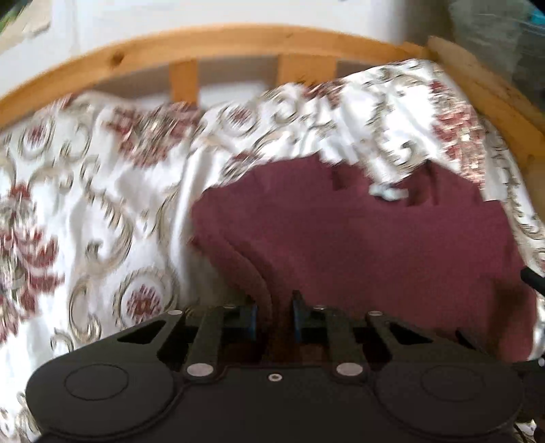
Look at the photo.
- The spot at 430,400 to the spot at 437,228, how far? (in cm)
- I get 27.8 centimetres.
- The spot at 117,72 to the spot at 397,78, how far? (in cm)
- I get 46.6 centimetres.
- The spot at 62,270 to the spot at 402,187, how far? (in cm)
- I get 42.4 centimetres.
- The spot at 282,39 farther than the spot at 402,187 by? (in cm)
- Just about 4.4 centimetres.
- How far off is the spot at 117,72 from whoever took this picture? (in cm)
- Close to 28.0 centimetres.
